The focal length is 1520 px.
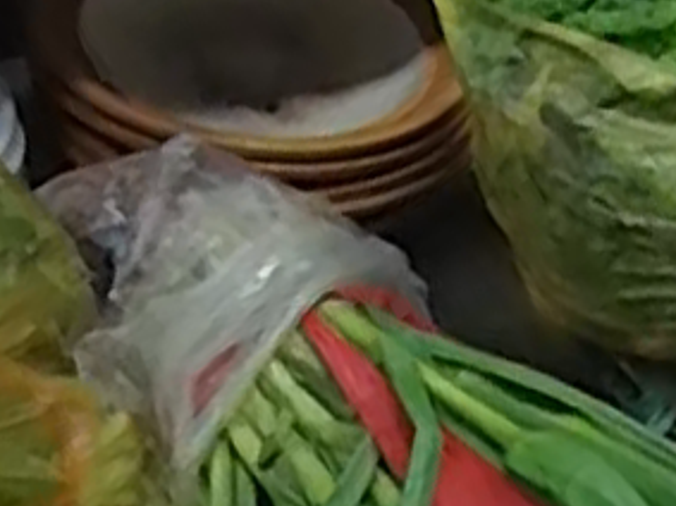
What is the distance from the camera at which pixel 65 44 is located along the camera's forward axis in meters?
1.203

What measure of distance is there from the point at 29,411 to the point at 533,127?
1.077ft

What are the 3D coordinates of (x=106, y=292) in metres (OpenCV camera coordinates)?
(-0.133, 0.022, 0.880)

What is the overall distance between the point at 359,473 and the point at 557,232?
0.221 metres

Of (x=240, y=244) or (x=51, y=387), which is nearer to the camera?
(x=51, y=387)

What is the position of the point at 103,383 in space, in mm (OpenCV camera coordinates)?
(-126, 70, 827)

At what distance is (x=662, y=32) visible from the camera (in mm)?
874

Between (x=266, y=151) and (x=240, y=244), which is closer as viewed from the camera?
(x=240, y=244)

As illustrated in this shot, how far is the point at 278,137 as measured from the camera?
1.045 meters

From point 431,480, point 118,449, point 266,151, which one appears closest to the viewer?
point 431,480

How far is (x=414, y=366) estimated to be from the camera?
0.800 meters

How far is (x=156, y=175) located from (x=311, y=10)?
1.186 ft

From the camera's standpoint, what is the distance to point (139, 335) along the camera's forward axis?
834 millimetres

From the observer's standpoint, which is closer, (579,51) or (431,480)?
(431,480)

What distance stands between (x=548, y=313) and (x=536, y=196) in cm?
10.4

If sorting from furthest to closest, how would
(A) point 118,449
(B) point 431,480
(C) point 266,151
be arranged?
(C) point 266,151, (A) point 118,449, (B) point 431,480

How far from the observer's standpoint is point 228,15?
121.2cm

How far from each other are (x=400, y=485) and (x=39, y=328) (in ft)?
0.654

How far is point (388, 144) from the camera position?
1.064 metres

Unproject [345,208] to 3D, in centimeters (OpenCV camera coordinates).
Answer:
(0.5, -3.0, 104.5)

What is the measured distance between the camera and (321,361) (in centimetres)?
80.8

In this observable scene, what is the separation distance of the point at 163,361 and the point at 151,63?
454 mm

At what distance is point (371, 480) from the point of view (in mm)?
742
